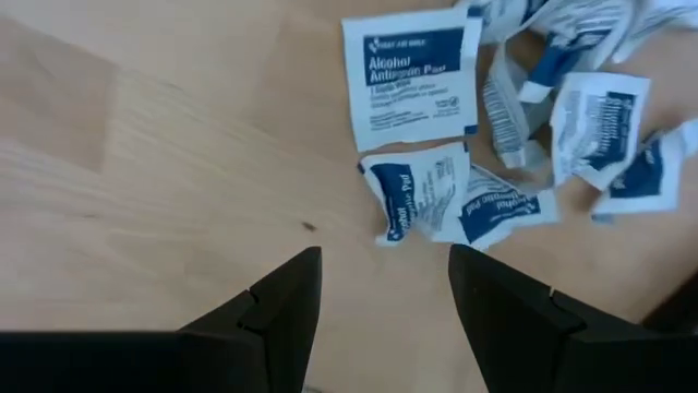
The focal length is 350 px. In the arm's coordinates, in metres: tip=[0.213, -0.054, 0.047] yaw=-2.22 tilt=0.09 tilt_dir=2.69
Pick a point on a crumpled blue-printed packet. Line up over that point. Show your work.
Crumpled blue-printed packet: at (412, 191)
Spot straight below the gripper: (375, 199)
Offset right in the picture ~ 0.015 m
Offset up in the picture ~ 0.005 m
Picture right, in the arm's axes = (cos(yaw), sin(yaw)) = (cos(-2.22), sin(-2.22)) = (-0.605, -0.797)
Picture up, in the arm's axes = (-sin(yaw), cos(yaw)) = (0.797, -0.605)
Move = offset right * picture right + offset up * picture up = 0.015 * (-0.605, -0.797) + 0.005 * (0.797, -0.605) = (-0.005, -0.015) m
Goal = tip + move = (0.213, -0.054) + (-0.005, -0.015) = (0.208, -0.069) m
Distance to move = sqrt((-0.005)**2 + (-0.015)**2) = 0.016 m
Lined up to begin with (within 0.02 m)? 0.016 < 0.02, so yes
